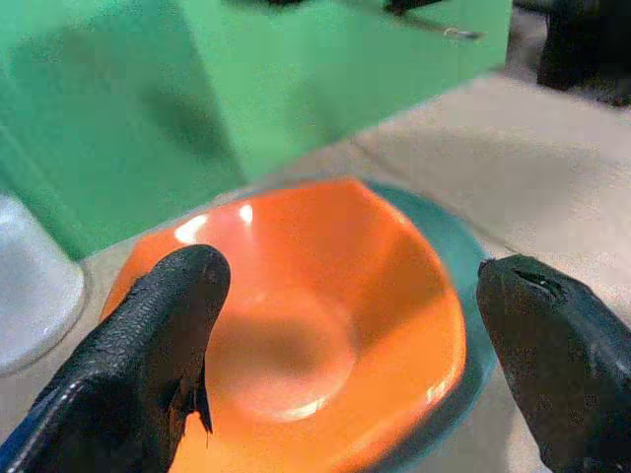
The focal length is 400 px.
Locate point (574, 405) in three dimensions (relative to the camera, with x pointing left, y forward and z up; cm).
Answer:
(-4.3, 6.8, -2.9)

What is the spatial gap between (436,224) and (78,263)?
0.328 metres

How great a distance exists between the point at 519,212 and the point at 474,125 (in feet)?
0.496

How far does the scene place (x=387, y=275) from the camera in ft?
0.767

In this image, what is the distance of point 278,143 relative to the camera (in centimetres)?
41.9

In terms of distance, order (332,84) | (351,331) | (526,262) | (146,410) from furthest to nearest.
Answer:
(332,84) → (351,331) → (526,262) → (146,410)

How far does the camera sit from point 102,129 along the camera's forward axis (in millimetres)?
333

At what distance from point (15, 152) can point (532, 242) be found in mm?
398

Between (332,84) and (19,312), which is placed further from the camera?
(332,84)

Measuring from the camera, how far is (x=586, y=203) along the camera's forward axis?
309mm

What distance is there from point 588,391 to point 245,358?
20.9cm

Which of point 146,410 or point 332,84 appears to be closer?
point 146,410

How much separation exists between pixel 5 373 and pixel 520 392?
1.137 ft

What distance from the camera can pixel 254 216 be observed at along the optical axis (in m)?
0.271

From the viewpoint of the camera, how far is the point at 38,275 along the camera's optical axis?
0.289 meters

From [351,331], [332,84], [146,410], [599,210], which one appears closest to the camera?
[146,410]

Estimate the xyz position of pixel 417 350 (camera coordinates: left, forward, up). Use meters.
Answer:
(-0.047, 0.193, -0.055)

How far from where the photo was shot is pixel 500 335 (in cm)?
8.9

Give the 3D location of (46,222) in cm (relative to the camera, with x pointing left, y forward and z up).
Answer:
(24.0, 35.2, 1.2)

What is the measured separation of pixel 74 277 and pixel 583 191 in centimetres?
41.6

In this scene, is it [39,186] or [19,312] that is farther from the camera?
[39,186]

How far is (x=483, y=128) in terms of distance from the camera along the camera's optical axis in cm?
42.2

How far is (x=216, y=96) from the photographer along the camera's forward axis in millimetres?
362
